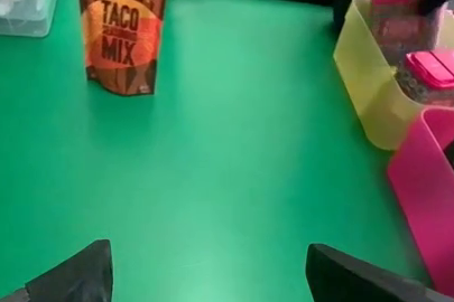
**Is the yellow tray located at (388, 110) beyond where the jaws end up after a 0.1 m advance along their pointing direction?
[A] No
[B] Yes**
[B]

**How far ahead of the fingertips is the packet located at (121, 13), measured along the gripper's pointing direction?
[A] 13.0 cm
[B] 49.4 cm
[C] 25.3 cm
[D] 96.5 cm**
[C]

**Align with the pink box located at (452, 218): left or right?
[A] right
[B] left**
[A]

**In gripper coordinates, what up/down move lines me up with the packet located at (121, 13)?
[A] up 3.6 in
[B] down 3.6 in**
[A]

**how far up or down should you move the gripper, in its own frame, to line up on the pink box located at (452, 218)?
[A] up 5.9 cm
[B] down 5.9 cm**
[B]

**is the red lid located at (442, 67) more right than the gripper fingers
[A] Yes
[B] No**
[A]

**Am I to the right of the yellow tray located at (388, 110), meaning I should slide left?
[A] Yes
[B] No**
[B]

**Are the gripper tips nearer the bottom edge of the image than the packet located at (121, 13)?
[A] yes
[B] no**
[A]

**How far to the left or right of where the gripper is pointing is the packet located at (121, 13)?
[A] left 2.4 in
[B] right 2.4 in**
[A]

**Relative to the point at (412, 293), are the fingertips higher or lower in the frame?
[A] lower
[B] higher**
[B]

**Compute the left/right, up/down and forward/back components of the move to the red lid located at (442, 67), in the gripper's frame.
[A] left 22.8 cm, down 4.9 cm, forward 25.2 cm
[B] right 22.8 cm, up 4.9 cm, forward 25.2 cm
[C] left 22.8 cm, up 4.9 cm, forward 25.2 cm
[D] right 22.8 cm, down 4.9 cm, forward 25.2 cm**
[B]

